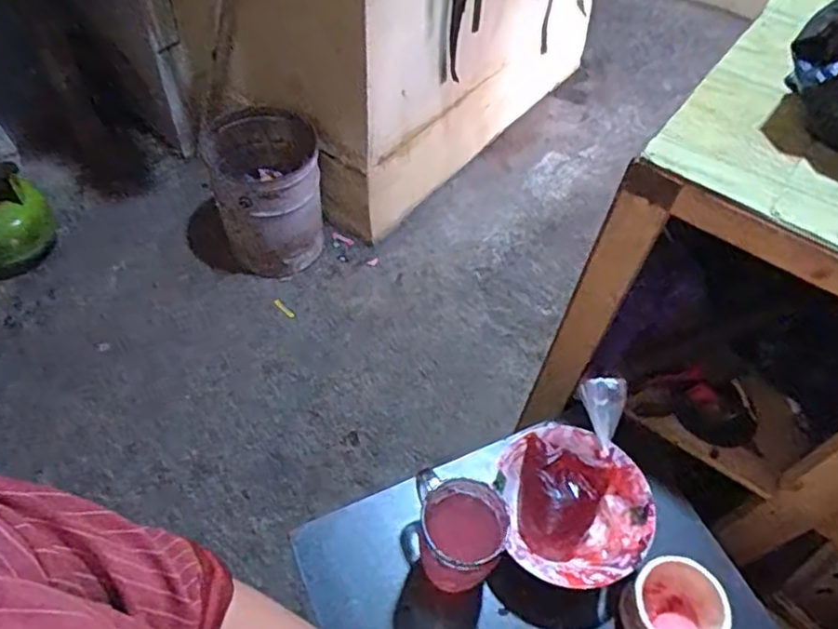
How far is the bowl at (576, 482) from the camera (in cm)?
62.7
